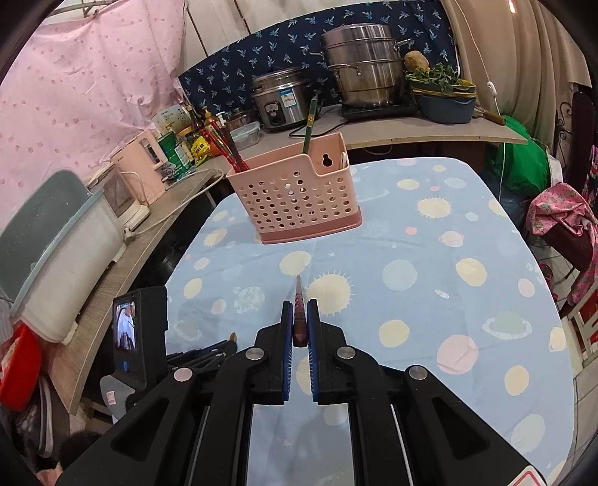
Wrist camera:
From where the picture was taken, the basket near (294, 201) is about 0.352 metres away.
The z-distance from the camera to the rice cooker near (280, 99) is 0.748 metres.
From where the picture was taken, pixel (358, 112) is about 0.673 metres away.
In terms of distance to the camera, between pixel (484, 264) and pixel (128, 227) the larger belongs to pixel (128, 227).
The z-distance from the camera to pixel (141, 298) is 0.151 metres.
From the camera's viewpoint, the farther of pixel (137, 125) and pixel (131, 243) is pixel (137, 125).
The distance between the lens and pixel (367, 120) is 0.696 metres.
The direct distance between the basket near (294, 201) and the rice cooker near (280, 99) works out to 0.645 metres.
